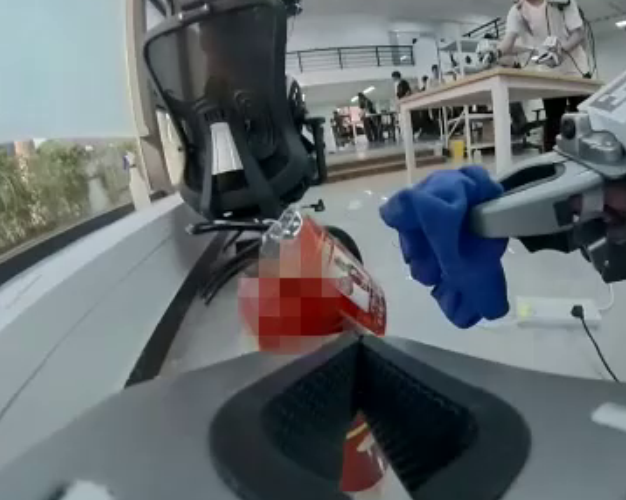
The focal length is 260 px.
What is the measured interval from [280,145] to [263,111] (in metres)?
0.133

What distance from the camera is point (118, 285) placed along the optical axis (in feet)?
2.191

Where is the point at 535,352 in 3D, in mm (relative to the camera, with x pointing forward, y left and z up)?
(499, -523, -272)

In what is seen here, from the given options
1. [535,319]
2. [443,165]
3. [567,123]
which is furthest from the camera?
[443,165]

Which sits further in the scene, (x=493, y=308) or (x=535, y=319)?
(x=535, y=319)

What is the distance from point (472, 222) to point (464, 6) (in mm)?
5611

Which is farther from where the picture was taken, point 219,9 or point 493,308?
point 219,9

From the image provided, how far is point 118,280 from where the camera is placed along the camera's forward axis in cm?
67.2

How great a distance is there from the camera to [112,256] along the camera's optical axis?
66.7cm

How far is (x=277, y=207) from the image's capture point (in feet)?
2.880

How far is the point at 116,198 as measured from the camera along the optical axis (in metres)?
1.210

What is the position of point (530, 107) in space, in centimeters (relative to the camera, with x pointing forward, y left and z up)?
(270.4, -315.7, 201.7)

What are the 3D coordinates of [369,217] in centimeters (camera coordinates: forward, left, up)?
(168.9, -36.9, 20.9)

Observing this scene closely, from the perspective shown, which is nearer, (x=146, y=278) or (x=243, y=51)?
(x=243, y=51)

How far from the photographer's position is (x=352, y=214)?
5.996ft

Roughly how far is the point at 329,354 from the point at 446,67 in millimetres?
4796

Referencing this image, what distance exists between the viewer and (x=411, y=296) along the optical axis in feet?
2.802

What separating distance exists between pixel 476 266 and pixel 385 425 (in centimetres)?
13.2

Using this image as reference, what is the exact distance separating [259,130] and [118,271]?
0.615 m

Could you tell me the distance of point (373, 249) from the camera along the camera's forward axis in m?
1.251

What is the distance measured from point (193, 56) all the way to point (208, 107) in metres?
0.184

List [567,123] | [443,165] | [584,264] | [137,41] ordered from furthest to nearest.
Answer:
[443,165] → [137,41] → [584,264] → [567,123]

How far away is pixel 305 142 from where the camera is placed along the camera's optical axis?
39.12 inches
